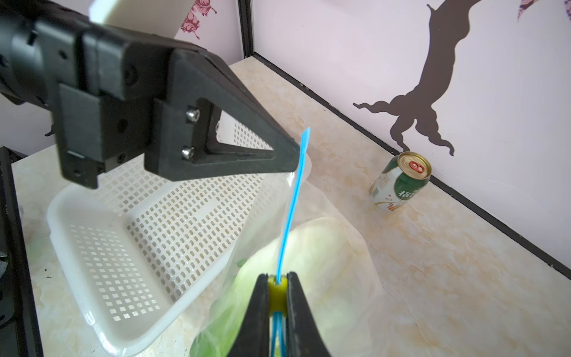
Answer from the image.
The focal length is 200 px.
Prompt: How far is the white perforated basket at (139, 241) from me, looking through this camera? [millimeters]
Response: Maybe 367 mm.

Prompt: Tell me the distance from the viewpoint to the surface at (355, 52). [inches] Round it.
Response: Estimated at 19 in.

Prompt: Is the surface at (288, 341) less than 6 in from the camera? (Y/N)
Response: Y

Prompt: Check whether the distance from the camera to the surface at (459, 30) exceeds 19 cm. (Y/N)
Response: Y

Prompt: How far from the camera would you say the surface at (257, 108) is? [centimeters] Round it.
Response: About 11 cm.

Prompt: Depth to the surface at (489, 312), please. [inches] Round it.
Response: 13 in, roughly.

